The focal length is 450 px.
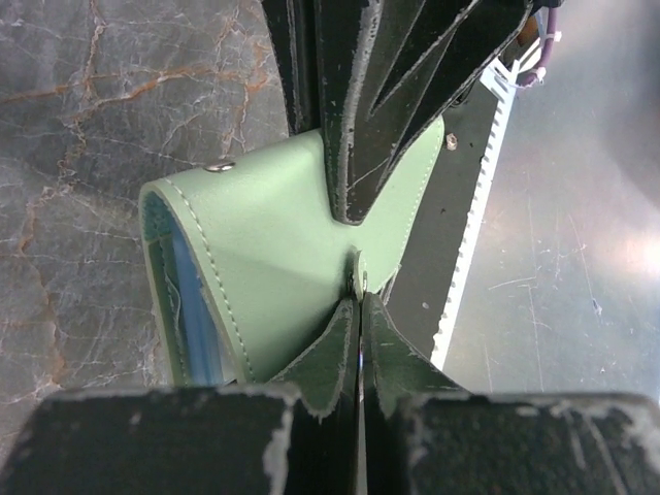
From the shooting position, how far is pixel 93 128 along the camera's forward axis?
0.186m

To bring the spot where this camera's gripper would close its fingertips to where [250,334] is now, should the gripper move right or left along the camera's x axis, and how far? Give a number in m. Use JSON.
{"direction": "left", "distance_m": 0.030}

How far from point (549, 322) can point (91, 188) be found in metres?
0.326

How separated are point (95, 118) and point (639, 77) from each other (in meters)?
0.545

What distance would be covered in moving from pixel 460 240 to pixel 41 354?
23.3 centimetres

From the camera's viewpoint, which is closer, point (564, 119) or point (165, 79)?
point (165, 79)

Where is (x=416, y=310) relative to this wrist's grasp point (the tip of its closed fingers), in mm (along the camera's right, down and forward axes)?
(42, 20, 121)

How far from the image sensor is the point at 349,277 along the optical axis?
0.143 metres

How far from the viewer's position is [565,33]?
15.31 inches

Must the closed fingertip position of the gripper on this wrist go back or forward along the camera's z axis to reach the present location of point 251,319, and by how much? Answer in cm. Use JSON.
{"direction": "back", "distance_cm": 4.1}

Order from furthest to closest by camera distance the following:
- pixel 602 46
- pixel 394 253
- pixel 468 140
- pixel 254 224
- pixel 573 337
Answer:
pixel 602 46, pixel 573 337, pixel 468 140, pixel 394 253, pixel 254 224

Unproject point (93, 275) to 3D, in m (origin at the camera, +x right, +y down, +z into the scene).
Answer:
(-0.093, 0.011, 0.183)

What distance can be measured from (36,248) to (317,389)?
0.147 metres

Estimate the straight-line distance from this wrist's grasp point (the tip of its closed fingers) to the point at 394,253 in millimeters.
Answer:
30

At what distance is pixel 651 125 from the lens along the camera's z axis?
480 mm

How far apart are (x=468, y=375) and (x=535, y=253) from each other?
119mm

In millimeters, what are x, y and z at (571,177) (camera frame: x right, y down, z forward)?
(215, -62, 378)

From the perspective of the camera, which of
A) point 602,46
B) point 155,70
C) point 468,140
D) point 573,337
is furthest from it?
point 602,46

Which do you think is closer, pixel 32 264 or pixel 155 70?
pixel 32 264

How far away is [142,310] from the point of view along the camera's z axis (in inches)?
7.55

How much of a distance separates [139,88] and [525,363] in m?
0.305

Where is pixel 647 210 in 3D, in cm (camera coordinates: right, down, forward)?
(34.9, -4.0, 45.9)

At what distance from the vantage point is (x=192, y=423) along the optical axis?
1.29 inches

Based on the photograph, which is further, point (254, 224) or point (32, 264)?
point (32, 264)

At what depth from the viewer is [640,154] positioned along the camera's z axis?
0.462 meters

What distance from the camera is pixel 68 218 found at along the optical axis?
0.591 ft

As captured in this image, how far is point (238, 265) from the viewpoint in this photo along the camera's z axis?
0.341 feet
